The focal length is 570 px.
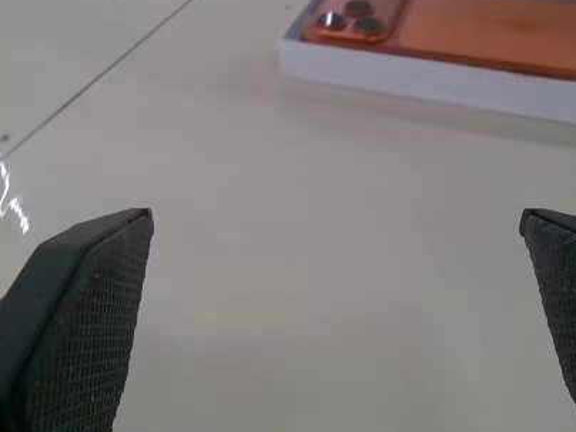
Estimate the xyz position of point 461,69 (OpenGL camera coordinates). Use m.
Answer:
(0.075, 0.064, -0.243)

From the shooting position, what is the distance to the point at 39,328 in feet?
0.207

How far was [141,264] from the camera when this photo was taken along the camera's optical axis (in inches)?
3.87

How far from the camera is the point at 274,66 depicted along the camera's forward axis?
288mm

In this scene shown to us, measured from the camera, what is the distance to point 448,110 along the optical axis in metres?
0.255

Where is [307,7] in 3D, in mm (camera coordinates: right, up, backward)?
(10, 109, -290)

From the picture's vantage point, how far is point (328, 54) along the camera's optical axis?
0.262 m

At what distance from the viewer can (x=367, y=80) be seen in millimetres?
264

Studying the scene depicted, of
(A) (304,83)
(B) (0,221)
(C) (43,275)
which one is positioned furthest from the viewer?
(A) (304,83)

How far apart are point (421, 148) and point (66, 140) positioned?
15.6 cm

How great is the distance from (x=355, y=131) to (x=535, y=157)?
0.074 meters

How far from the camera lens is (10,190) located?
0.749ft

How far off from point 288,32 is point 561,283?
214 mm

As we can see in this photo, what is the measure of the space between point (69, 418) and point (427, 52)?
227 millimetres

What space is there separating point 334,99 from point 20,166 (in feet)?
0.468

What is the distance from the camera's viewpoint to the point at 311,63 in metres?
0.269

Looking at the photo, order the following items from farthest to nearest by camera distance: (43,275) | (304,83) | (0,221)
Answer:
1. (304,83)
2. (0,221)
3. (43,275)

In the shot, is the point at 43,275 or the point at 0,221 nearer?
the point at 43,275

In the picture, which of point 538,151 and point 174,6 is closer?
point 538,151

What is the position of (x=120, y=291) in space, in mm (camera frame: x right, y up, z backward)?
(-25, -11, -86)

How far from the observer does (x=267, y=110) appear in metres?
0.260

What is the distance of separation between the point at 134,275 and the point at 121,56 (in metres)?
0.237

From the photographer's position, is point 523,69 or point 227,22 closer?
point 523,69
